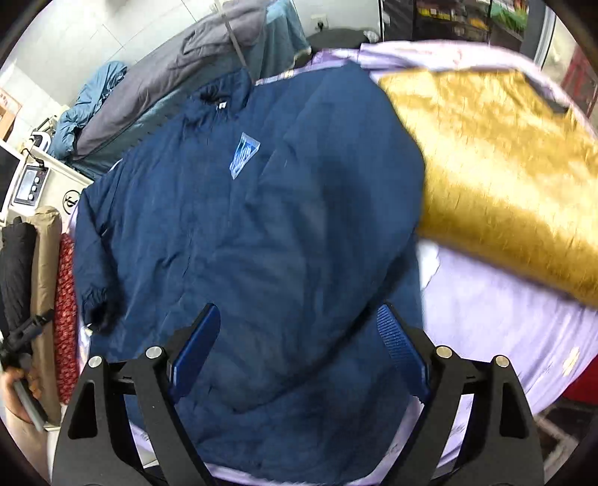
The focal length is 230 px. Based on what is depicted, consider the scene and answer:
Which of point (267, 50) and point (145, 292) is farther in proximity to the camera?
point (267, 50)

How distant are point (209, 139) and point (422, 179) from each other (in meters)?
0.350

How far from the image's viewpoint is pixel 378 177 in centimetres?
19.8

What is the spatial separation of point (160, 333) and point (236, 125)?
0.349 meters

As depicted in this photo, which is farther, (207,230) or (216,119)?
(216,119)

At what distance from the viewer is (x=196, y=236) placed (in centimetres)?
29.5

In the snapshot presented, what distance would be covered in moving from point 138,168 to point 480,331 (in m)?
0.626

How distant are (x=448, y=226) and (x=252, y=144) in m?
0.270

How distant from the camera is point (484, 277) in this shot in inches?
7.42

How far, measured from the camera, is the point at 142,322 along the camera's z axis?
289mm

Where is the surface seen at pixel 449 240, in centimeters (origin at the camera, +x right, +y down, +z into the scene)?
(15.8, -0.2, 20.0)

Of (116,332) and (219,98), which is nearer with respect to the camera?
(116,332)

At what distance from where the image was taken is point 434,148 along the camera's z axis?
0.601 ft

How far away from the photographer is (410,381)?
0.067 meters

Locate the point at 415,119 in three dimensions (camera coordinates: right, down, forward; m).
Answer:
(0.125, -0.129, 0.194)

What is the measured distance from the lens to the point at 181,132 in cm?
36.1

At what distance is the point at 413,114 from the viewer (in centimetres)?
19.6

